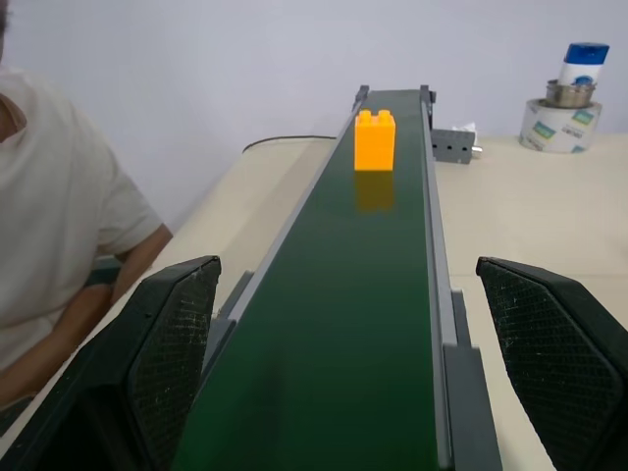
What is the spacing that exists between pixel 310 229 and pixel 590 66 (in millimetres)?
495

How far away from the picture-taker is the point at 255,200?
0.469m

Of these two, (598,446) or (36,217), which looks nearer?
(598,446)

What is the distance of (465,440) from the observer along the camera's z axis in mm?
106

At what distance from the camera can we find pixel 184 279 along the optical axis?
8.1 centimetres

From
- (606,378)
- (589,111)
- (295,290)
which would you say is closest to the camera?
(606,378)

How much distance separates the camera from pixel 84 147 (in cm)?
57.7

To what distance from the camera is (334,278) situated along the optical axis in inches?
7.17

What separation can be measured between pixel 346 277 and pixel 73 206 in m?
0.532

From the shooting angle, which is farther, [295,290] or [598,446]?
[295,290]

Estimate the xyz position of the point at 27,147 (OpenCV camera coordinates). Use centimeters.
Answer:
(-36.6, -11.5, 49.0)

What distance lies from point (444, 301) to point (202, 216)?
339 millimetres

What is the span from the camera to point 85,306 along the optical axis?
63.2 centimetres

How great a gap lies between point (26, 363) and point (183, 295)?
62.7 centimetres

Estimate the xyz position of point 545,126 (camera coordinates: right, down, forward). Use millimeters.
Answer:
(316, -153, 529)

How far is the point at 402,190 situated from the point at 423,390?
16.0 centimetres

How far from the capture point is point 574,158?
513 mm

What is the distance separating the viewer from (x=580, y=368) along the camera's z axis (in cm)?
6.5

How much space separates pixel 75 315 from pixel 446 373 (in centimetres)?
65.6

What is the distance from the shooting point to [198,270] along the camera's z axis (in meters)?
0.091

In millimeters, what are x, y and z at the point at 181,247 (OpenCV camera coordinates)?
(-133, 10, 386)

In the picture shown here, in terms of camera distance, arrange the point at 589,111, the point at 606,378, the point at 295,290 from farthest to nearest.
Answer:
1. the point at 589,111
2. the point at 295,290
3. the point at 606,378
